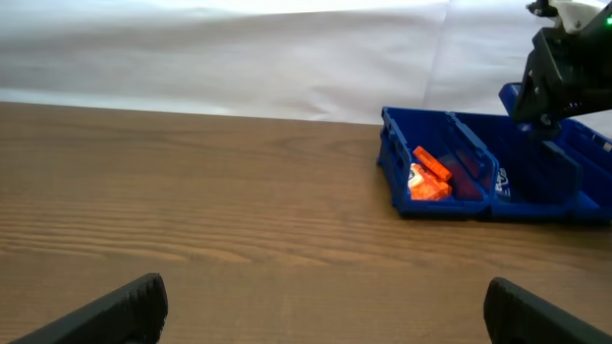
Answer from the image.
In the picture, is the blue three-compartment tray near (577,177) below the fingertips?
no
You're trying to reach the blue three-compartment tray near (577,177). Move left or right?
right
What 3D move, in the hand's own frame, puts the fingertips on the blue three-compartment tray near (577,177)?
27.5 cm right, 9.3 cm down, 27.6 cm forward
